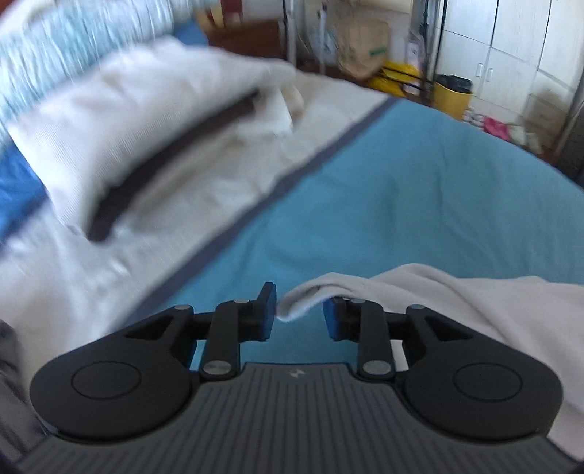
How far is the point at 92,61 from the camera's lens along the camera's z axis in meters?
0.318

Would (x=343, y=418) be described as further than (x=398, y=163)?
No

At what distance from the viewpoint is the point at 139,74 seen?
30.1cm

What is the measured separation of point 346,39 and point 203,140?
1.293 metres

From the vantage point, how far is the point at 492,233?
0.283m

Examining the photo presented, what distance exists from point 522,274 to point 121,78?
23.65 inches

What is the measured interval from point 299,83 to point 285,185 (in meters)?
0.364

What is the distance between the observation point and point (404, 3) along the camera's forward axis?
119.7 cm

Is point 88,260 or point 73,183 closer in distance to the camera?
point 73,183

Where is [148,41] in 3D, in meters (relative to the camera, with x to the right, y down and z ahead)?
(-0.291, -0.365, 0.387)

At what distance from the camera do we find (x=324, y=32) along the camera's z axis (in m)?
1.290

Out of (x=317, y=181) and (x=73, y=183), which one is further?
(x=317, y=181)

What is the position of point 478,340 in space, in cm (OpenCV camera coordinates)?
(5.4, 3.4, 6.2)

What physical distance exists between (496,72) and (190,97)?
5.945 feet

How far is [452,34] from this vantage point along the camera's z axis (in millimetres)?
1129

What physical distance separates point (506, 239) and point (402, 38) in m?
1.740

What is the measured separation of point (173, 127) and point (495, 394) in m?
0.329

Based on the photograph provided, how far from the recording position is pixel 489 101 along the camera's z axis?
51.37 inches

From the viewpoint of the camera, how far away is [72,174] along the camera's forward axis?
0.630ft

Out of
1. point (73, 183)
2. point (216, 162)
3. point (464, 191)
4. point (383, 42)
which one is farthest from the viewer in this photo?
point (383, 42)

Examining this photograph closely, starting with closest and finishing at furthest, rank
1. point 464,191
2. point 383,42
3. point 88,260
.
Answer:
point 88,260
point 464,191
point 383,42

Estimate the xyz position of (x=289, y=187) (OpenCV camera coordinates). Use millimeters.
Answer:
(-9, -49, 353)

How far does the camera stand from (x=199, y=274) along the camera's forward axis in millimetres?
267
